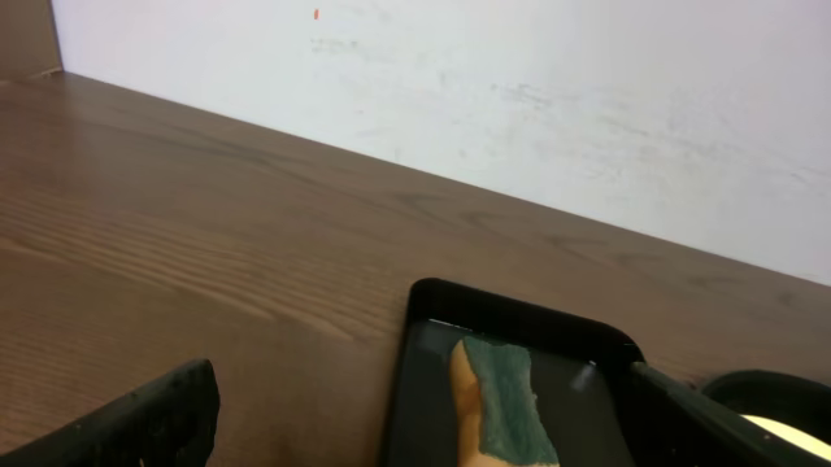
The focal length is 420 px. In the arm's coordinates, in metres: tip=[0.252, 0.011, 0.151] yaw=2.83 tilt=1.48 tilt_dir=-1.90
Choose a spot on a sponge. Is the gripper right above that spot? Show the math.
Sponge: pixel (500, 397)
Where the gripper would land: below the image
Gap right in the image ≈ 0.087 m
Gap up in the image ≈ 0.108 m
Image right, in the arm's axes = (cos(yaw), sin(yaw)) = (cos(2.83), sin(2.83)) = (-0.952, 0.307)
Image up, in the arm's axes = (-sin(yaw), cos(yaw)) = (-0.307, -0.952)
Move = gap right × image right + gap up × image up = 0.087 × (-0.952, 0.307) + 0.108 × (-0.307, -0.952) = (-0.116, -0.076) m
New position = tip + move = (0.252, 0.011) + (-0.116, -0.076) = (0.136, -0.065) m
Length of the move = √((-0.116)² + (-0.076)²) = 0.139 m
Lined up (within 0.02 m)? 0.139 ≥ 0.02, so no
